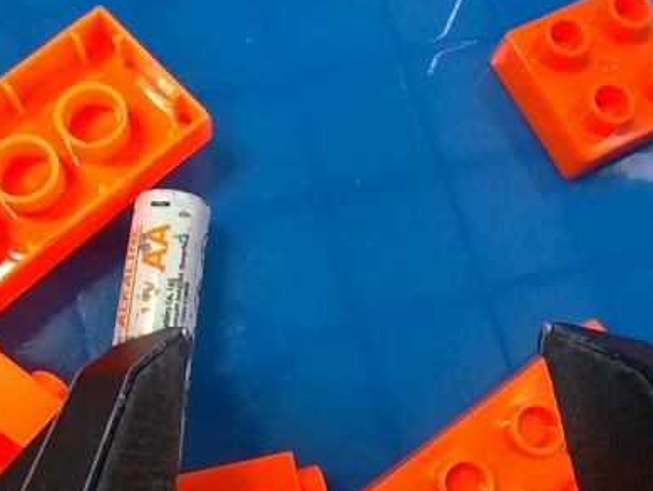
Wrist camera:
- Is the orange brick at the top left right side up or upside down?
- It is upside down, with its hollow underside showing.
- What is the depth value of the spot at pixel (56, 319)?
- 12.0 cm or so.
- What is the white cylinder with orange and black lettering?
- An AA alkaline battery
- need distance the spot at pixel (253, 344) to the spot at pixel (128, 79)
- Somewhere around 5.7 cm.
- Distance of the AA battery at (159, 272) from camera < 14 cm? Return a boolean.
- True
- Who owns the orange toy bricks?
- Can't tell from the photo
